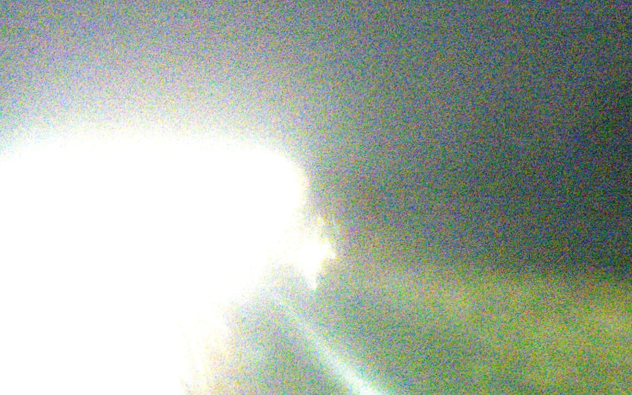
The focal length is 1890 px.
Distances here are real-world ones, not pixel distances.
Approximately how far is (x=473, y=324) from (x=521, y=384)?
9.96 m

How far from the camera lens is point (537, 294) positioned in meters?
28.9

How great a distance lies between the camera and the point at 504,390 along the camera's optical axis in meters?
17.0

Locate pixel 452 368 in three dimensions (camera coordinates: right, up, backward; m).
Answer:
(1.43, -1.78, -19.81)

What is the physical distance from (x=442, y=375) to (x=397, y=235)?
40906mm

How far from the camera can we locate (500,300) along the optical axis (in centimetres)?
2965

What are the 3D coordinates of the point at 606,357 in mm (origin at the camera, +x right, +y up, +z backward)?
(3130, -1710, -20508)

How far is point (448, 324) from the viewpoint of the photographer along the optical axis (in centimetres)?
2815

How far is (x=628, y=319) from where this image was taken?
22595mm

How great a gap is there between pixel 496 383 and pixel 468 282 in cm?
1848

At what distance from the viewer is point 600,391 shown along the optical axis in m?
18.3

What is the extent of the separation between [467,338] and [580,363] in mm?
4940

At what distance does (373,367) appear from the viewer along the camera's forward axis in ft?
64.7

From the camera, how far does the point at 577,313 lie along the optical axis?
24.8 meters

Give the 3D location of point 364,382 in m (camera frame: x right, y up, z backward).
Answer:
(0.44, -1.68, -17.31)

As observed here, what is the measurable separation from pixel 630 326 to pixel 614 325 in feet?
1.39

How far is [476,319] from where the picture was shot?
92.2 ft
